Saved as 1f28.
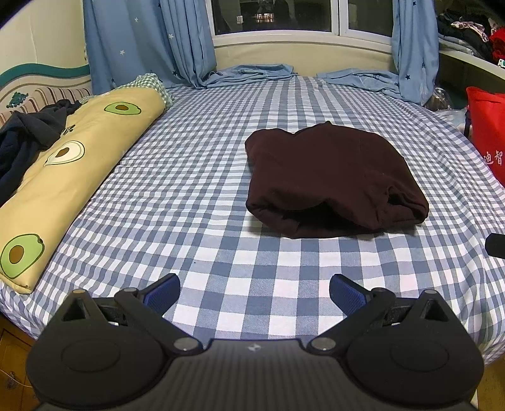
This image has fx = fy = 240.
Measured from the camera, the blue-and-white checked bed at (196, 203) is forty-five centimetres away.
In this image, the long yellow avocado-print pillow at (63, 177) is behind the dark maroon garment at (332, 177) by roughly seven centimetres.
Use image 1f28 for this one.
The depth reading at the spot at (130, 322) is seven centimetres.
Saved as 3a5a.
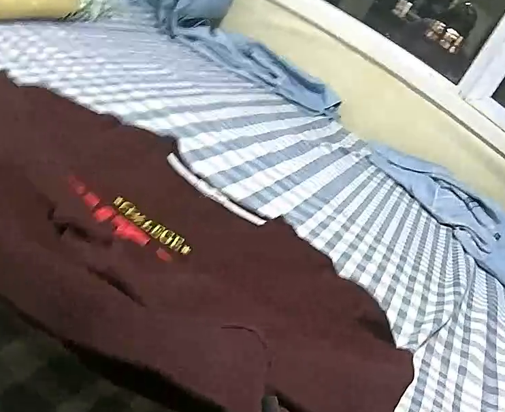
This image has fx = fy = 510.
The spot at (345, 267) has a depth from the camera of seventy-six centimetres.
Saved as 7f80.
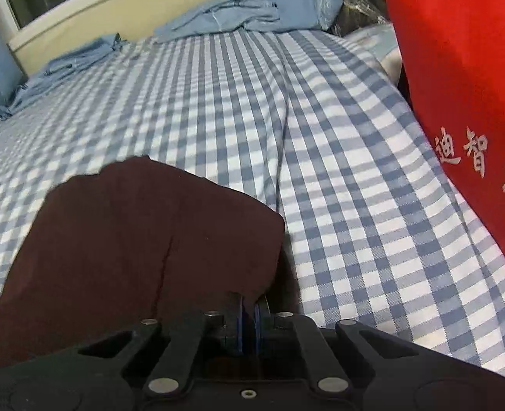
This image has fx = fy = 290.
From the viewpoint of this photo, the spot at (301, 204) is thirty-two centimetres away.
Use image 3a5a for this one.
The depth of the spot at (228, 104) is one hundred sixteen centimetres.
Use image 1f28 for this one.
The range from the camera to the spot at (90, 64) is one hundred five centimetres.
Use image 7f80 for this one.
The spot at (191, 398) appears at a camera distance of five centimetres.
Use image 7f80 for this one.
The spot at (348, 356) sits seven centimetres from the camera.
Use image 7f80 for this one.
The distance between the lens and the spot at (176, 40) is eighty-three centimetres.
